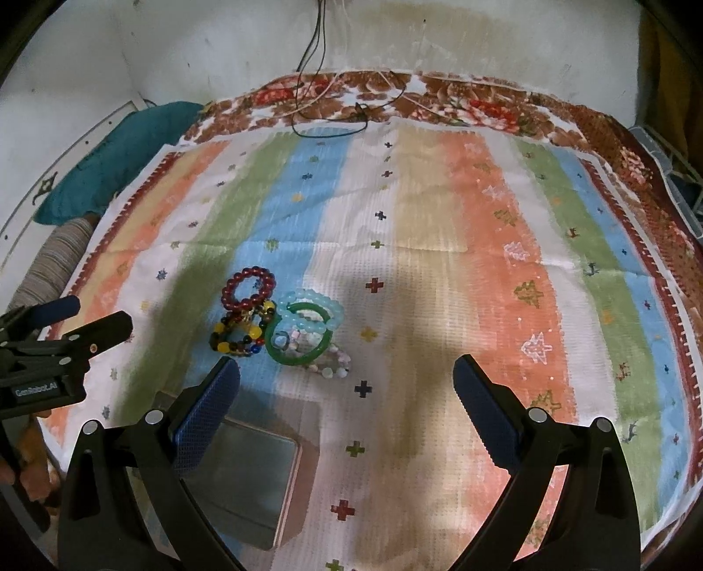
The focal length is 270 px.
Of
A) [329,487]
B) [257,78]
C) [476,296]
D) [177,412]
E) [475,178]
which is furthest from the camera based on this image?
[257,78]

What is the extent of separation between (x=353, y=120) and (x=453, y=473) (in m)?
0.716

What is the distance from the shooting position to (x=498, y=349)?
0.803 feet

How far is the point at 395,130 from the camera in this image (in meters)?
0.518

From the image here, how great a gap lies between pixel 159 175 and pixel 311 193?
53.1cm

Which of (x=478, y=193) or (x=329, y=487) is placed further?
(x=478, y=193)

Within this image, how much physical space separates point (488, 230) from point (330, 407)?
0.300m

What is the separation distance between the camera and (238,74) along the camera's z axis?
0.697m

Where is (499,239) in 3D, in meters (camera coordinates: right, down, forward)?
(0.202, -0.065, 0.324)

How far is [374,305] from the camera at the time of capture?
28.5 centimetres

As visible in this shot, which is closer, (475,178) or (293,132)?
(475,178)

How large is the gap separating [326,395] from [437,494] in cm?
13.9

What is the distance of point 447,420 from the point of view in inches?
8.25

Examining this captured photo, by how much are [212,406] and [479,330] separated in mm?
255

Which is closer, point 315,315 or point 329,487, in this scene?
point 329,487

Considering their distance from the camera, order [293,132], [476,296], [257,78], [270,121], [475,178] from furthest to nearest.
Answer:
[257,78], [270,121], [293,132], [475,178], [476,296]

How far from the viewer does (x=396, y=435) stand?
0.207 m

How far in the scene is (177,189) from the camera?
1.650ft

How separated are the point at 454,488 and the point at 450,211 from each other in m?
0.345

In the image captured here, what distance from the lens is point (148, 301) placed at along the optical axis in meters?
0.319

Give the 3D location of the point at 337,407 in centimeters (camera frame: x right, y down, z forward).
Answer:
(-1.2, 11.0, 22.9)

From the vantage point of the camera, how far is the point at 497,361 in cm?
23.7

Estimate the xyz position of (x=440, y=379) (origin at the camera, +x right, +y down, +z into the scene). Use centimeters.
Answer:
(8.4, 8.6, 23.3)
